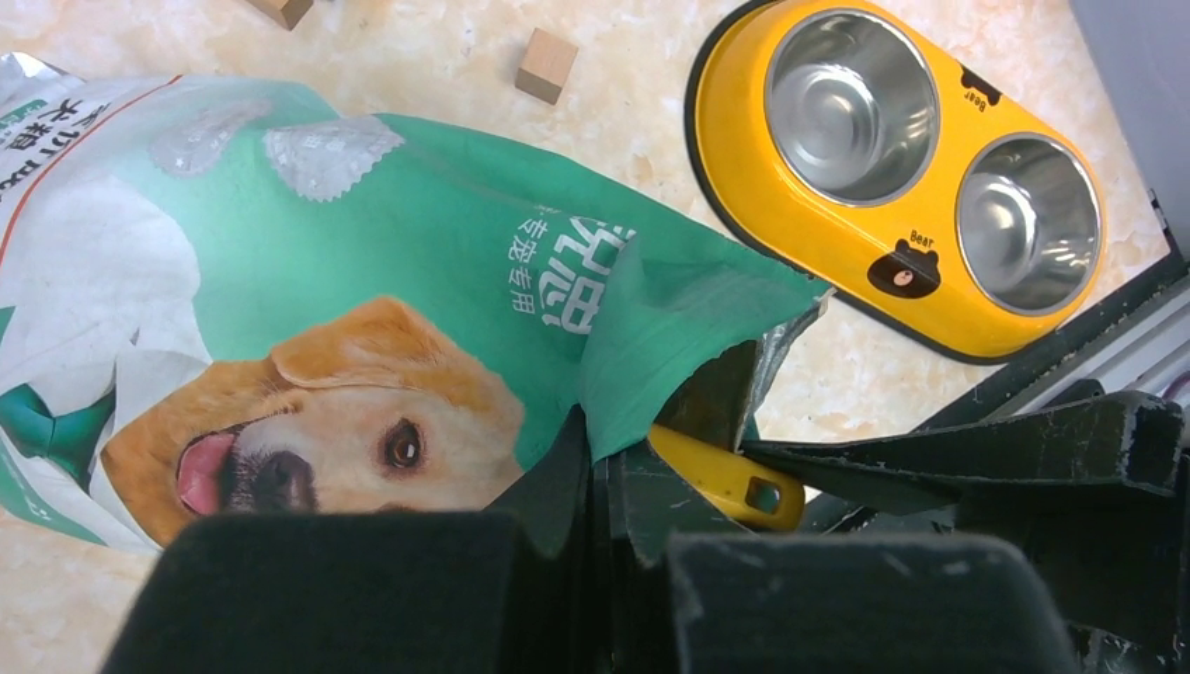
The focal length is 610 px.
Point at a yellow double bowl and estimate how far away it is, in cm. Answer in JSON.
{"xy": [877, 167], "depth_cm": 45.8}
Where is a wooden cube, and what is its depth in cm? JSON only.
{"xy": [543, 70], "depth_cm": 38.5}
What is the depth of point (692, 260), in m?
0.167
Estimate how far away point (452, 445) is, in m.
0.156
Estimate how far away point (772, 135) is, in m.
0.405
